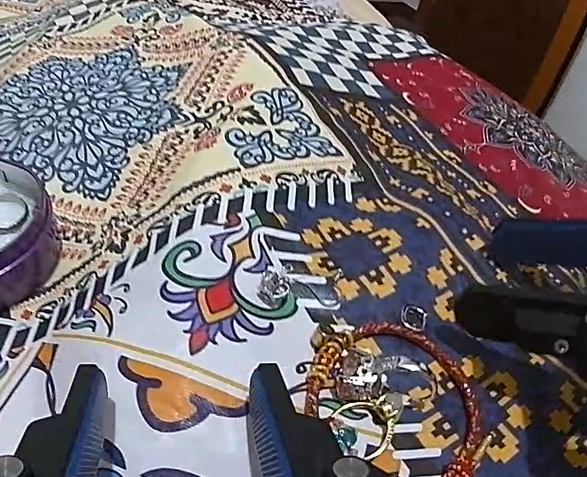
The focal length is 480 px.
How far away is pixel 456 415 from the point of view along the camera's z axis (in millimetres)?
137

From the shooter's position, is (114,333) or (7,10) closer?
(114,333)

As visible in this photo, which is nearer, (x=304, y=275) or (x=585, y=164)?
(x=304, y=275)

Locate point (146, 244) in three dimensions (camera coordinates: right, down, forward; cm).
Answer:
(-5.5, 0.2, 17.3)

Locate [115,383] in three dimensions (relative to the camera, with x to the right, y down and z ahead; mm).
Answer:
(-52, 44, 130)

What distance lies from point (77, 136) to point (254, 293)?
0.141m

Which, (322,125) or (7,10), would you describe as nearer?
(322,125)

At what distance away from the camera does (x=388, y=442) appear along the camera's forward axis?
0.423ft

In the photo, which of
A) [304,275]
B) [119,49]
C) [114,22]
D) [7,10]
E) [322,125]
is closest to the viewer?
[304,275]

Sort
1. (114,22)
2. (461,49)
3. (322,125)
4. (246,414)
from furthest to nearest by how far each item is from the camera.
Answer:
(461,49) > (114,22) > (322,125) > (246,414)

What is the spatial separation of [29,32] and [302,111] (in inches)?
11.68

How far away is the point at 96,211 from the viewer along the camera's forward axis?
0.206 meters

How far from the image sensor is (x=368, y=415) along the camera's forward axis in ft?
0.442

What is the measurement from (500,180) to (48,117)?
25.9cm

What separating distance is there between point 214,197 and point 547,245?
0.130 meters

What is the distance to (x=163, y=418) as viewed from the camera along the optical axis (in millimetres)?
124

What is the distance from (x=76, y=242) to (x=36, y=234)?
0.028m

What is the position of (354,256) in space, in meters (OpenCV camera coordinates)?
(0.023, 0.007, 0.178)

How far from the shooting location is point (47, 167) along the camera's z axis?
0.706 feet

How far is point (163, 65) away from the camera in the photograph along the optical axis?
10.81 inches

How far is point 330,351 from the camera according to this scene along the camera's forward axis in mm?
149

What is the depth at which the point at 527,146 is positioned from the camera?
29.3cm

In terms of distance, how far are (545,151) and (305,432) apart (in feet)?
0.945
